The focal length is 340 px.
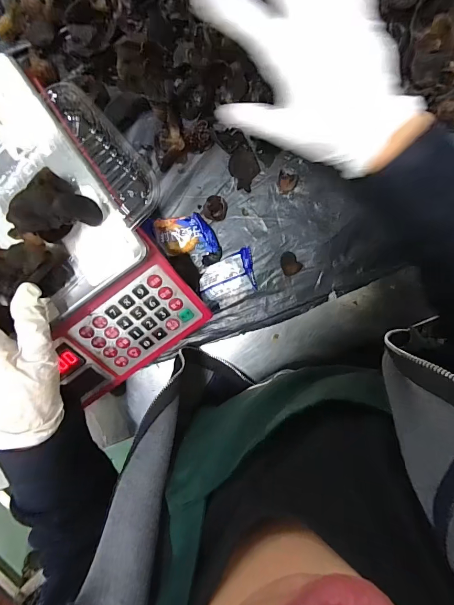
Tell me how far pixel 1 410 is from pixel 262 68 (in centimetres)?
33.9

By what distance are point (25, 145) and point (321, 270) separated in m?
0.321

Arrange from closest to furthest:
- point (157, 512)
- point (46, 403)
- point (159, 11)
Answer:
point (157, 512) → point (46, 403) → point (159, 11)

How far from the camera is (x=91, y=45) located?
35.7cm

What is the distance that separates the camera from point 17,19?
1.287 feet

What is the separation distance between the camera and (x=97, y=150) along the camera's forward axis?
0.993 ft

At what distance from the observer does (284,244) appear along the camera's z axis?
0.400 metres

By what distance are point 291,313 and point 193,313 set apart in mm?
118

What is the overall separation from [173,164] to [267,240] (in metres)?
0.142

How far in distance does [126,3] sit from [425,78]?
307 mm

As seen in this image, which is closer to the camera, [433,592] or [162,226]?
[433,592]

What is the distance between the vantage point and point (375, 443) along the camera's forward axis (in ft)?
0.744

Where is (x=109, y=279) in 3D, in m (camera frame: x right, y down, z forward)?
(-0.107, -0.021, 0.315)

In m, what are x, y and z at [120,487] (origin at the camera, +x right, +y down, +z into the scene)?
(-0.088, 0.153, 0.285)

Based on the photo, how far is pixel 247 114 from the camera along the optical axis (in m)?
0.290

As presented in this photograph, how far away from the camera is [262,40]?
25.6 centimetres

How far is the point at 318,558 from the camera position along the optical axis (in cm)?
19.0

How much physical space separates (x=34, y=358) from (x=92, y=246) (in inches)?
4.28

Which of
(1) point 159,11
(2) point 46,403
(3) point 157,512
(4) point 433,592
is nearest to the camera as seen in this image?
(4) point 433,592

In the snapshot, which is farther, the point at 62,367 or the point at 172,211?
the point at 172,211

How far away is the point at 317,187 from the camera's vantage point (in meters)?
0.390

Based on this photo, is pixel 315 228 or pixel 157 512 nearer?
pixel 157 512

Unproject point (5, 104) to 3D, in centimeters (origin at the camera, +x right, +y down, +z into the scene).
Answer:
(-19.8, -17.8, 30.8)
